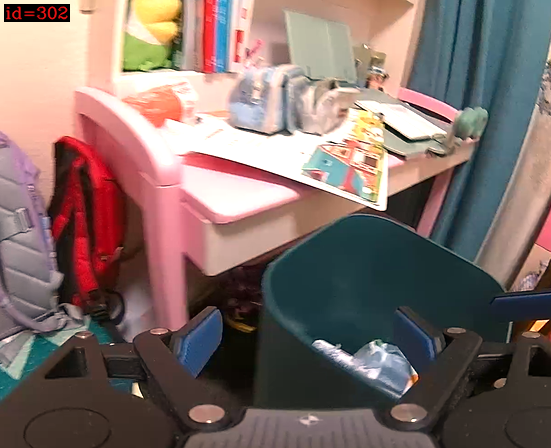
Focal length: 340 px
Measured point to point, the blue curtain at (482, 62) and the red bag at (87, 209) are 1.266 meters apart.
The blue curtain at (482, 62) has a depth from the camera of 0.959 meters.
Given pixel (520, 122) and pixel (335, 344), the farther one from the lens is pixel (520, 122).
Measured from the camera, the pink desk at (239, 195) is 0.403 meters away.
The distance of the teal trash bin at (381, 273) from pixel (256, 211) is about 0.177 meters.
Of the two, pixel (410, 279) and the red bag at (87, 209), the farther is the red bag at (87, 209).
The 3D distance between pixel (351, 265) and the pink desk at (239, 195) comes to 0.162 meters.
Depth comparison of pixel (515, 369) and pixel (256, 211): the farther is pixel (256, 211).
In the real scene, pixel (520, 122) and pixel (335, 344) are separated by 1.042 meters, point to point.
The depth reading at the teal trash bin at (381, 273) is 0.421 meters.
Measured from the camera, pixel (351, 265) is 0.420 meters away.
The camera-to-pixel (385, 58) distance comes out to 1.209 meters.
